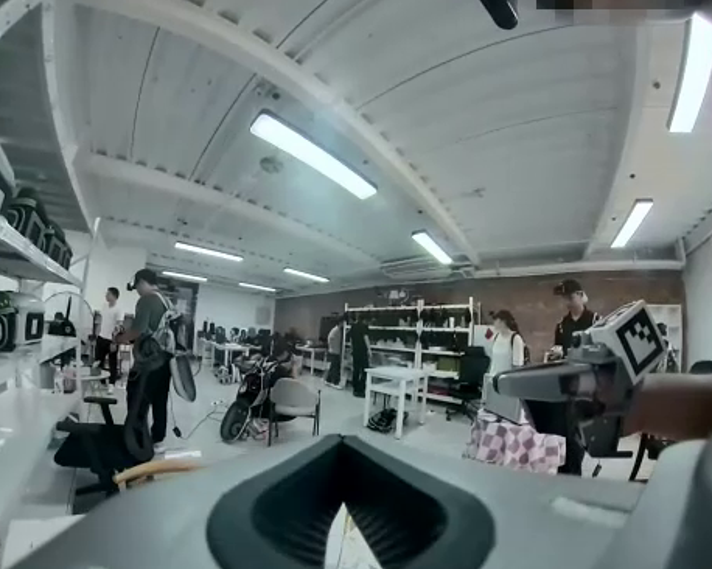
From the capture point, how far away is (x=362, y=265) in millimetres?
4932

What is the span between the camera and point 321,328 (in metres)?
5.02

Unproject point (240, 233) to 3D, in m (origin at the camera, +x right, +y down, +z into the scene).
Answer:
(-2.033, -0.943, 3.904)

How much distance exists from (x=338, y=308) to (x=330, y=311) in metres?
0.19

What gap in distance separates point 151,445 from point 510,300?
501.2 cm

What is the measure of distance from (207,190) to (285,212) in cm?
107.6

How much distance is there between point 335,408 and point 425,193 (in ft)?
10.47

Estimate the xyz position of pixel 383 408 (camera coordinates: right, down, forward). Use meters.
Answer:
(0.459, 1.963, 3.418)

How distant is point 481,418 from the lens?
4.224 ft

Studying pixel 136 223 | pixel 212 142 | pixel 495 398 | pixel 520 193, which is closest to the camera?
pixel 495 398

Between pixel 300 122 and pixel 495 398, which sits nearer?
pixel 495 398

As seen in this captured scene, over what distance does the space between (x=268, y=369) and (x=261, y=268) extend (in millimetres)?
3229

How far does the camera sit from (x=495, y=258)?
4.16m

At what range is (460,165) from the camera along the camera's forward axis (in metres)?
2.15

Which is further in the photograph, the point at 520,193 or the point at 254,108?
the point at 520,193

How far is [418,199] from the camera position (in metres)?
2.47

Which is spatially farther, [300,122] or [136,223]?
[136,223]

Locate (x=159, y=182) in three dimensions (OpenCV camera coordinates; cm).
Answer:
(-218.1, -124.0, 210.9)

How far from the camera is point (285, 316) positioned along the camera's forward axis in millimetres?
5399

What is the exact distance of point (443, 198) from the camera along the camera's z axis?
2729 millimetres

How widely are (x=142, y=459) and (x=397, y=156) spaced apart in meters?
2.88

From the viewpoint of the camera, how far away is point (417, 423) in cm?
287.3

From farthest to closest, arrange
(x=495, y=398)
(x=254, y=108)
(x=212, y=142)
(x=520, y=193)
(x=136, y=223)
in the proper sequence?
(x=136, y=223), (x=520, y=193), (x=212, y=142), (x=254, y=108), (x=495, y=398)
